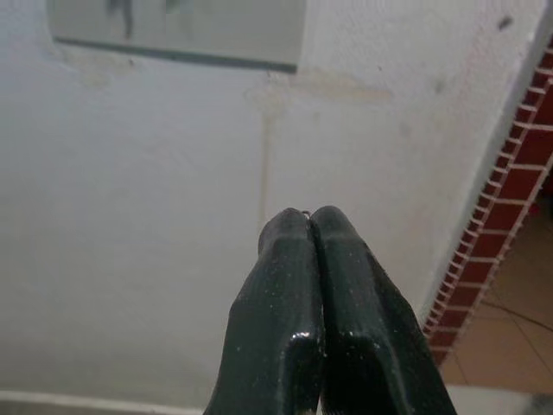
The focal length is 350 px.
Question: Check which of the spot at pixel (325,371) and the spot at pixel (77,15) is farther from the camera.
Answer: the spot at pixel (77,15)

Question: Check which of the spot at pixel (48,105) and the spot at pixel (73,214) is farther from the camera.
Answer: the spot at pixel (73,214)

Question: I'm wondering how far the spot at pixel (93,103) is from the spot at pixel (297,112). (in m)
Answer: 0.263 m

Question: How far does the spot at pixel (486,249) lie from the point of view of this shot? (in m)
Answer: 0.497 m

